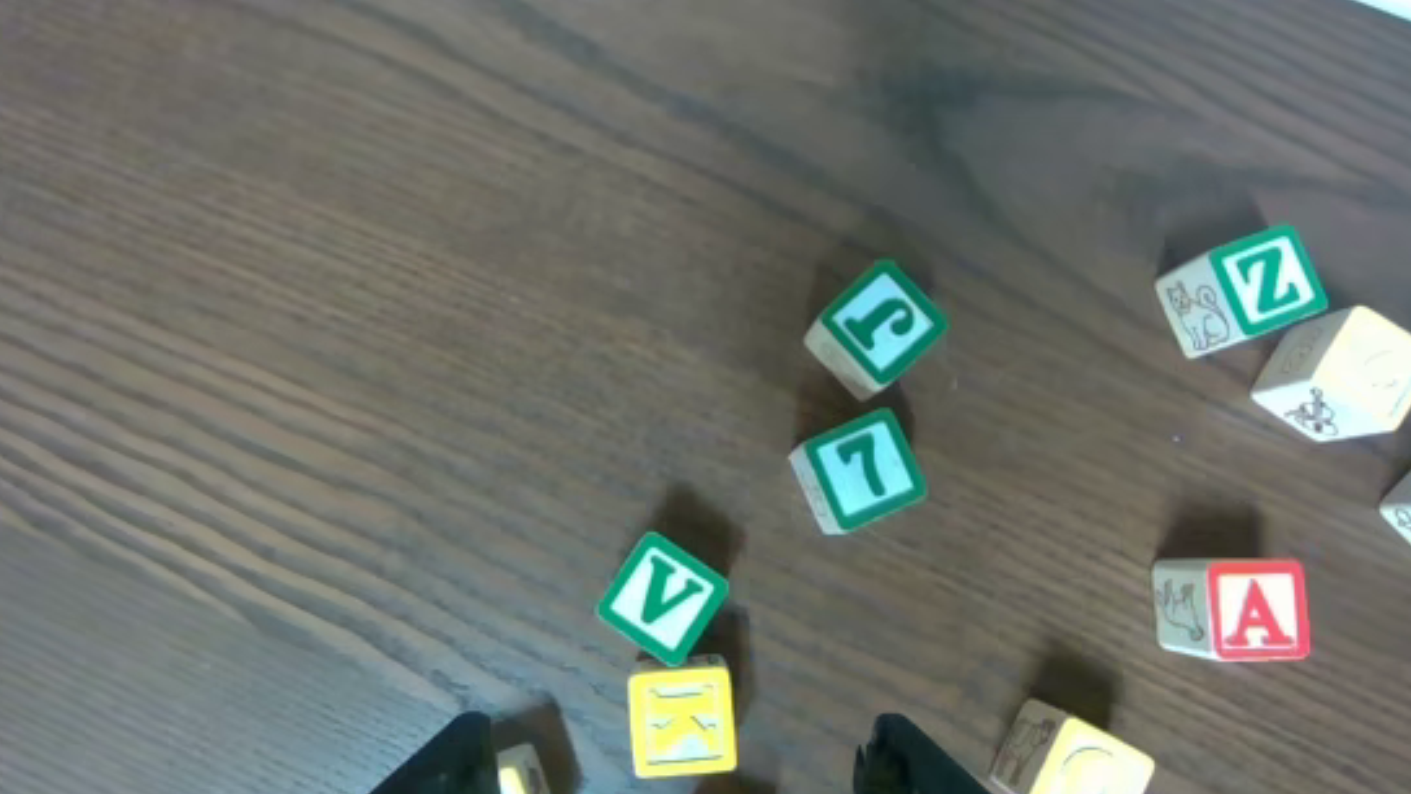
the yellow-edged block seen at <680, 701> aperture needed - 0.030 m
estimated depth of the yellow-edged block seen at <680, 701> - 0.248 m
